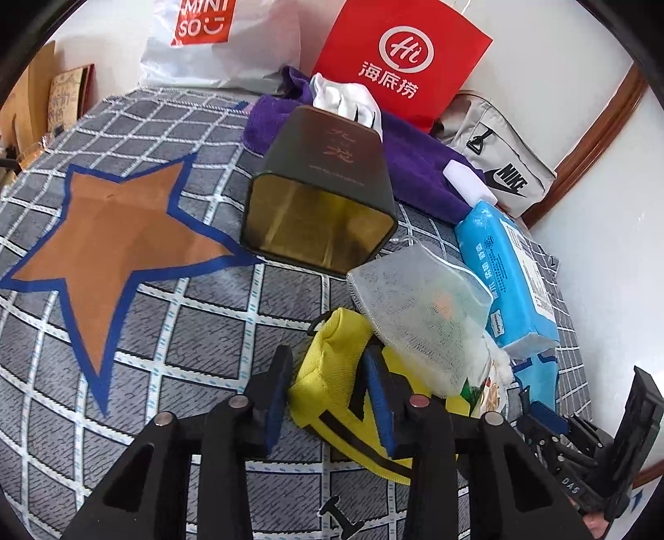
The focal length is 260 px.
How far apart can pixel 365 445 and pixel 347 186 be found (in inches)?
4.71

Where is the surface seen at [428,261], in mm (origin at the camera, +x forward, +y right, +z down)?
(174, 72, -19)

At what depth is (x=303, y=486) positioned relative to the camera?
0.315ft

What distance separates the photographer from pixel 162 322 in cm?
10.9

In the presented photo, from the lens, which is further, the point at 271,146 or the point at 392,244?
the point at 392,244

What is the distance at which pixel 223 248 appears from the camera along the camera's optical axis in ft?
0.48

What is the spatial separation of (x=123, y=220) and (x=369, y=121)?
11.25 inches

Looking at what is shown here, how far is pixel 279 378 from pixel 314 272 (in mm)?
88

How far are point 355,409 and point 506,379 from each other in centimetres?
15.6

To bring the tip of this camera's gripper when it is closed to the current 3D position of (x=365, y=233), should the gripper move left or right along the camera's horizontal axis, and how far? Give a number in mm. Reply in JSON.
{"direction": "right", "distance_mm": 21}

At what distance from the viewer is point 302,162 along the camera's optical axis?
0.390ft

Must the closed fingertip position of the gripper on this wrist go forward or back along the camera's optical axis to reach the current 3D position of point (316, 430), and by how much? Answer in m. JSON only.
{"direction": "back", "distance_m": 0.019}

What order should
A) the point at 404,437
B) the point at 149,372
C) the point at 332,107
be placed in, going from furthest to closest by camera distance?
the point at 332,107
the point at 149,372
the point at 404,437

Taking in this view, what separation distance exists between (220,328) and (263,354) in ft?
0.08

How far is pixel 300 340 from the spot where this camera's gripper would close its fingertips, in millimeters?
17

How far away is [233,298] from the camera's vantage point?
0.439ft

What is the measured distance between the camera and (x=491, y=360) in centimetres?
14.8

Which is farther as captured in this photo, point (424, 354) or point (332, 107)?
point (332, 107)

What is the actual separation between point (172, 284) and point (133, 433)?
82mm

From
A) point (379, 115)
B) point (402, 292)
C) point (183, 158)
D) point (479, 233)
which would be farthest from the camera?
point (379, 115)

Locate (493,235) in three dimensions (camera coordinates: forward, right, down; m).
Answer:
(0.210, 0.164, -0.052)

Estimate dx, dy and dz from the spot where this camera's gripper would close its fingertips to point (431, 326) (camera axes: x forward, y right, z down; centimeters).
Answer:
(0.2, 5.8, -1.4)

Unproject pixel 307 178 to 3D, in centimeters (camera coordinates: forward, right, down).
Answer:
(11.3, -1.0, -5.2)

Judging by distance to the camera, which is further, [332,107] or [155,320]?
[332,107]

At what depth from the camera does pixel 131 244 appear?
120 millimetres

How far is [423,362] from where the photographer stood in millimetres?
117

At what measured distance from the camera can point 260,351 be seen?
124 mm
